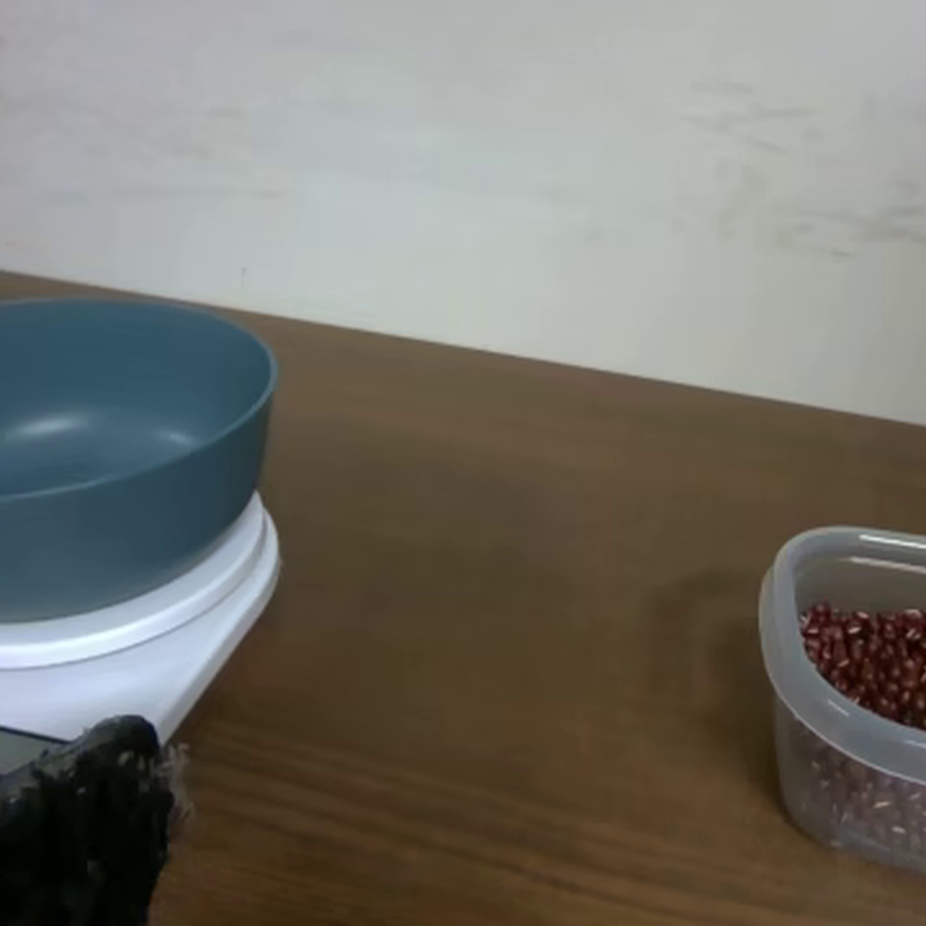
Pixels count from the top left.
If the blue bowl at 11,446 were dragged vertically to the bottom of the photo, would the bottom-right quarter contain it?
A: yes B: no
B: no

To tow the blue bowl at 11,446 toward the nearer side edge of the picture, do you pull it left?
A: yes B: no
A: yes

